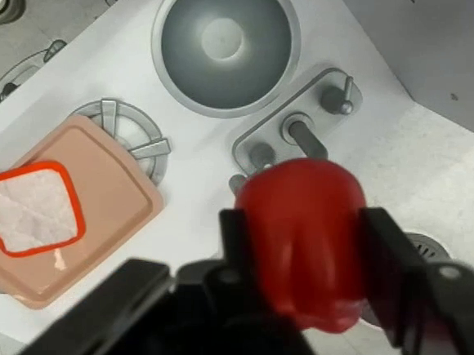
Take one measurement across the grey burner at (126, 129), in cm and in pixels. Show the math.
Actual span ≈ 10.7 cm
Opposite edges: (94, 102), (166, 163)
Span in the image = √((166 − 94)² + (163 − 102)²) = 94 px
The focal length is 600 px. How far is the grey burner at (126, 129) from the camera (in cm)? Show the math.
Depth = focal length × actual span / span in the image = 600 × 10.7 / 94 = 68.3 cm
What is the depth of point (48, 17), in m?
1.09
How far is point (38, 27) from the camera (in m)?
1.10
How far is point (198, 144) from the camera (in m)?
0.70
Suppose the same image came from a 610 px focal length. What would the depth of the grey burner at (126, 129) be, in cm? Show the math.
Depth = focal length × actual span / span in the image = 610 × 10.7 / 94 = 69.4 cm
